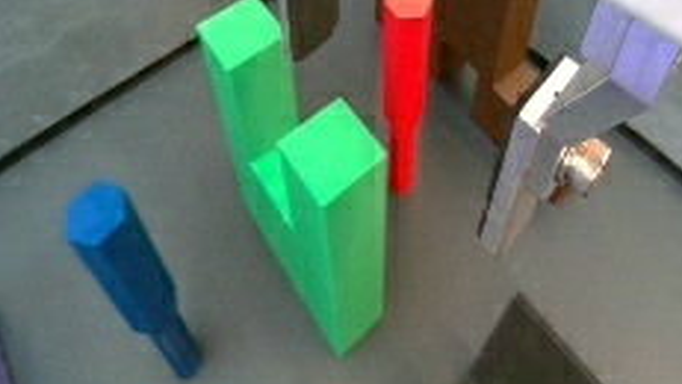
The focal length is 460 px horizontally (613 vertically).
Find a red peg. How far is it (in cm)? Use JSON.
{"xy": [408, 10], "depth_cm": 21.2}
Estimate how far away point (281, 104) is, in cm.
22.5
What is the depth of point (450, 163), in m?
0.301
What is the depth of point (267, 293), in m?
0.260
